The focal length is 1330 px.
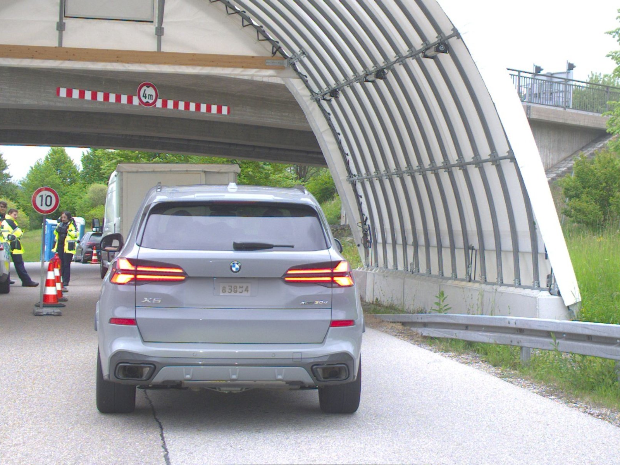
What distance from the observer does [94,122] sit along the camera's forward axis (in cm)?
4386

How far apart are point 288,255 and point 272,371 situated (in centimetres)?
80

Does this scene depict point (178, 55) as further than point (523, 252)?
Yes

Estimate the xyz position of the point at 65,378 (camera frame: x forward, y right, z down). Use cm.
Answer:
(1224, -225, 133)

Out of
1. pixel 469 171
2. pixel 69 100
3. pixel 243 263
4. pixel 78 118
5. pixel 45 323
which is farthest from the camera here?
pixel 78 118

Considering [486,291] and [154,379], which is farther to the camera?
[486,291]

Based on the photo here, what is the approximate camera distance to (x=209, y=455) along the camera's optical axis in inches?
334

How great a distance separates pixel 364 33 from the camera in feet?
71.2

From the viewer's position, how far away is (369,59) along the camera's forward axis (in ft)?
73.1

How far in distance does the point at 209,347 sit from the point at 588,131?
42.4 m

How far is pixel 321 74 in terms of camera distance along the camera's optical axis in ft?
84.5

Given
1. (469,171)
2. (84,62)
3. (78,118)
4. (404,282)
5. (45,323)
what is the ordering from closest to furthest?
(45,323) < (469,171) < (404,282) < (84,62) < (78,118)

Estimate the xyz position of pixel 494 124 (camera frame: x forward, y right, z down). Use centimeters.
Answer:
(1834, 254, -148)

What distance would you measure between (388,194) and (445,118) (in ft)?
16.9

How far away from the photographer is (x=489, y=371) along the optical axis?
44.9 ft

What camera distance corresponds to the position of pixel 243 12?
2631 cm

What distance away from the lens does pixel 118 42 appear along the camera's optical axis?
1016 inches

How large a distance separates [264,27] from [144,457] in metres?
18.8

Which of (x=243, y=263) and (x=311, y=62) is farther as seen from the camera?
(x=311, y=62)

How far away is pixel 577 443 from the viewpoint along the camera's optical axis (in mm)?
9088

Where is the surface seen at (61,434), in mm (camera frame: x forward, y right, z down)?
(9095, -1703, 1372)

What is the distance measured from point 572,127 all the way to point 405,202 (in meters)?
26.1

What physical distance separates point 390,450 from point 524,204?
395 inches
